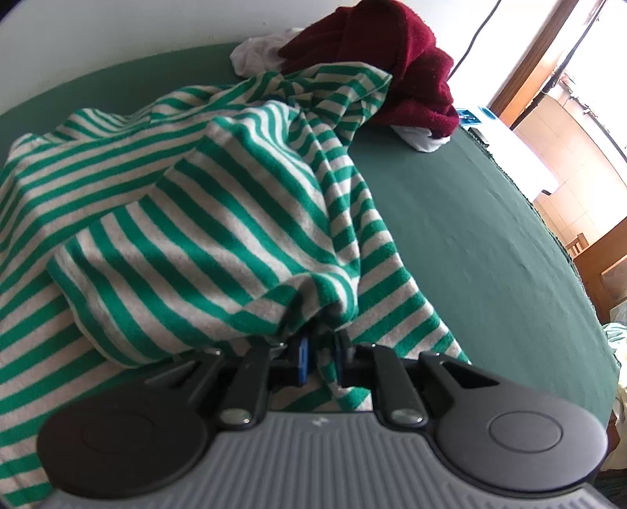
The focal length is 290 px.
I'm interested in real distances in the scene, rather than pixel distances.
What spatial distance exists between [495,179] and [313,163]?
295 mm

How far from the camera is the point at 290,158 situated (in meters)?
0.187

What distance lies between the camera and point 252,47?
298mm

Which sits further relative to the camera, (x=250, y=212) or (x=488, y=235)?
(x=488, y=235)

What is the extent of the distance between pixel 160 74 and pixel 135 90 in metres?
0.049

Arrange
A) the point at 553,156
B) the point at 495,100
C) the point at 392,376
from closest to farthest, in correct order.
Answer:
the point at 392,376 < the point at 495,100 < the point at 553,156

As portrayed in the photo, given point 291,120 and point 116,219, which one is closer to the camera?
point 116,219

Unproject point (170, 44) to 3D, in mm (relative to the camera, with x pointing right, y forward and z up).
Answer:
(-237, 315, 328)

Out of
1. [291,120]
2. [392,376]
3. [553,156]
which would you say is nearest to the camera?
[392,376]

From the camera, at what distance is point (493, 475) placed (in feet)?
0.120

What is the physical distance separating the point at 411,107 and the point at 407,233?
0.145m

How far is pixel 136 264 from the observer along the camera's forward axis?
13.3 cm

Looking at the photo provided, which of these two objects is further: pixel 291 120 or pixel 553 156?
pixel 553 156

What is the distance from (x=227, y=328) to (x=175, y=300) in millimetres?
34

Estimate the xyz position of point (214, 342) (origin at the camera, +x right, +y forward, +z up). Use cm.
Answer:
(-5.1, 12.5, -3.9)

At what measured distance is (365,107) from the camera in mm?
250

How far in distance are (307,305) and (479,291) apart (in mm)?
180

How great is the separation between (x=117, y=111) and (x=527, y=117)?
2712 millimetres

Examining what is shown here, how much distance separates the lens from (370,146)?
29.3cm

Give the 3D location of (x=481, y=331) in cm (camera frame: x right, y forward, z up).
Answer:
(12.8, 21.1, -6.0)

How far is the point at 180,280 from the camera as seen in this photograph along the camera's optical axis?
0.457 feet

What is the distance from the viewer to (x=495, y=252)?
268 mm

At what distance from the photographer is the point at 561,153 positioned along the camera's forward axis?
1.715 metres
